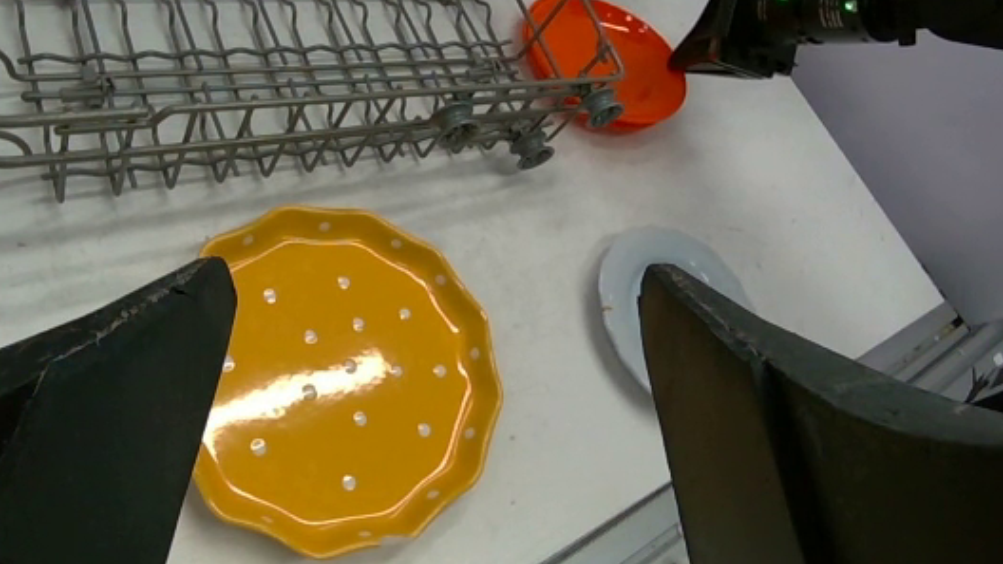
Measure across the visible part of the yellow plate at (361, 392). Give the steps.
Actual size ≈ 19.2 cm
Opposite edges: (343, 552), (355, 210)
Size in the image = √((355 − 343)² + (552 − 210)²) = 342 px
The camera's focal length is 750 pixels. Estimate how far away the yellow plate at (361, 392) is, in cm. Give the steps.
Distance from the camera = focal length × actual size / size in the image = 750 × 19.2 / 342 = 42.1 cm
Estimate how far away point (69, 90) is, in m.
0.43
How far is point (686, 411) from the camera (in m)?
0.12
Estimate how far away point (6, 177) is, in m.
0.40
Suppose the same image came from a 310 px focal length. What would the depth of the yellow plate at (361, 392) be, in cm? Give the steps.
Distance from the camera = focal length × actual size / size in the image = 310 × 19.2 / 342 = 17.4 cm
